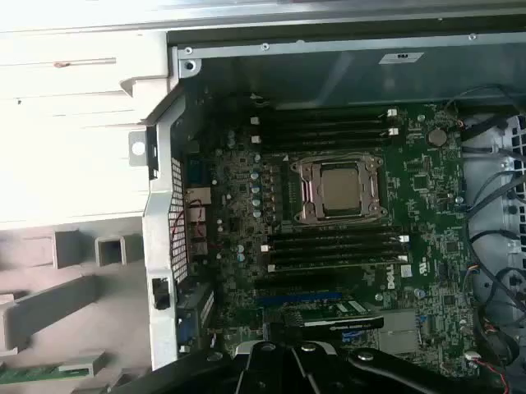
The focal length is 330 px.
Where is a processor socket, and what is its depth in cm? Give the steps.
Location: (339, 184)
Edge pixels: (302, 192), (377, 186)
Apparent size = sqrt((377 - 302)^2 + (192 - 186)^2) = 75 px
Physical size: about 8.3 cm
Distance = focal length * physical size / apparent size = 330 * 8.3 / 75 = 36.5 cm
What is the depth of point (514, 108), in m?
0.365
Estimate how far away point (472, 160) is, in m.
0.376
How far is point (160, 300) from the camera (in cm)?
20.3
